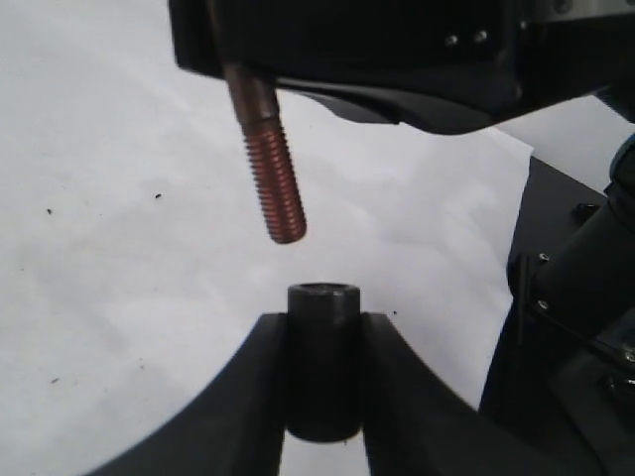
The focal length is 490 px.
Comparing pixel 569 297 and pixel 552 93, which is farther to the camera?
pixel 569 297

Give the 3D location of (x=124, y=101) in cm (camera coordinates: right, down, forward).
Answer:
(-14.7, -8.7, 37.4)

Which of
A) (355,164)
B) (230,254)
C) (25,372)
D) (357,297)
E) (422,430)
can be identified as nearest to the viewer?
(422,430)

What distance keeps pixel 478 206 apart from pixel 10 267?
1.219 feet

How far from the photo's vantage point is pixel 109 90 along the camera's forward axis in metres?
0.378

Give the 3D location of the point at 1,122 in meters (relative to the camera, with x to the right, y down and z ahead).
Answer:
(-0.198, -0.059, 0.310)

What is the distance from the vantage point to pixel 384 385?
85 mm

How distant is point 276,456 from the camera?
0.330 feet

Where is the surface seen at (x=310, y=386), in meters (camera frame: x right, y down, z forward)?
(-0.002, 0.036, 0.105)

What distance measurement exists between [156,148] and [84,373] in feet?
0.577

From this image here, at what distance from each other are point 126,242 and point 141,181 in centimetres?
5.5

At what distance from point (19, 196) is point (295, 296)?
22.9 cm

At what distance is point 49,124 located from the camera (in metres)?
0.325

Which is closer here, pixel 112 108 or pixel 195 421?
pixel 195 421

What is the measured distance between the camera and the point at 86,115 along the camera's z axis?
34.6 centimetres

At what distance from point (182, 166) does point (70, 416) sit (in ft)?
0.604

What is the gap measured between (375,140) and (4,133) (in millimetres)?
307

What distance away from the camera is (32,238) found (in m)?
0.256

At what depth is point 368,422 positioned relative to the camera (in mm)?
103

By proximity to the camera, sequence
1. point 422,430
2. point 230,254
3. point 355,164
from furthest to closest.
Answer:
point 355,164 → point 230,254 → point 422,430

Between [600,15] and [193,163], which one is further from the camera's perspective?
[193,163]

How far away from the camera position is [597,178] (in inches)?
23.91

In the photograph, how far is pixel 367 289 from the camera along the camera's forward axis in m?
0.319
